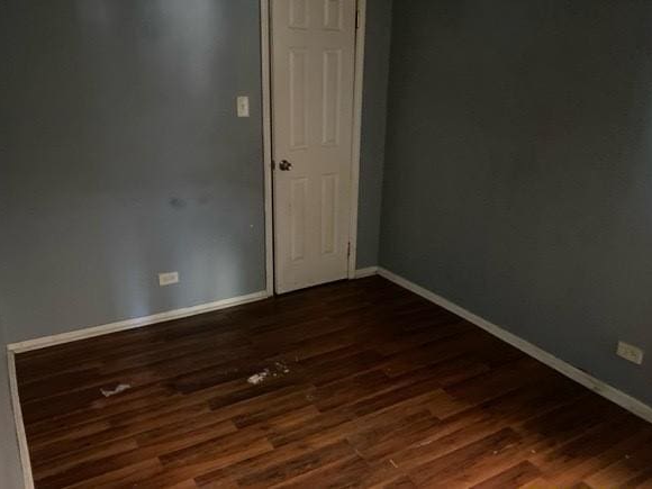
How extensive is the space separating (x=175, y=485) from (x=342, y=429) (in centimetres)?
75

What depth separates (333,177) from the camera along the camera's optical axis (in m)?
3.86

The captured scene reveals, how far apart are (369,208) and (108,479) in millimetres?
2573

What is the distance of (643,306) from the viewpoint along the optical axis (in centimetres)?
256

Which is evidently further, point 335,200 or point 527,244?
point 335,200

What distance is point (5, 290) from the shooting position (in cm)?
297

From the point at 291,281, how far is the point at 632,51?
2.45m

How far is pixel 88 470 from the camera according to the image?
222 centimetres

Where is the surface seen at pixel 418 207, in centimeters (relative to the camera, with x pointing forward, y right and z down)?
(382, 64, -26)

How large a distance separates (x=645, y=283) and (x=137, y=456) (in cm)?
239

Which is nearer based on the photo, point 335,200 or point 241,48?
point 241,48

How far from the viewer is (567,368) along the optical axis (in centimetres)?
294

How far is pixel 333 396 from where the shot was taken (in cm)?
274

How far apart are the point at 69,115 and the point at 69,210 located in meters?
0.52

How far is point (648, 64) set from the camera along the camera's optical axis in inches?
93.4

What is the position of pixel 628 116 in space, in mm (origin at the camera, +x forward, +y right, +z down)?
(2482, 1365, -578)

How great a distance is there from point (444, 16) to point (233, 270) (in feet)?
6.84

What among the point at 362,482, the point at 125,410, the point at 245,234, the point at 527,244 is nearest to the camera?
the point at 362,482

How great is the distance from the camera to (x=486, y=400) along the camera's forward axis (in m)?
2.71

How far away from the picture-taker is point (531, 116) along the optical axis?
9.62ft

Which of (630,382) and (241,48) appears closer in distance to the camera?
(630,382)

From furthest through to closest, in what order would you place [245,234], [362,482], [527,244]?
[245,234] > [527,244] > [362,482]

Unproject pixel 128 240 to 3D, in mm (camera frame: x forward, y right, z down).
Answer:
(3238, -1169, -27)
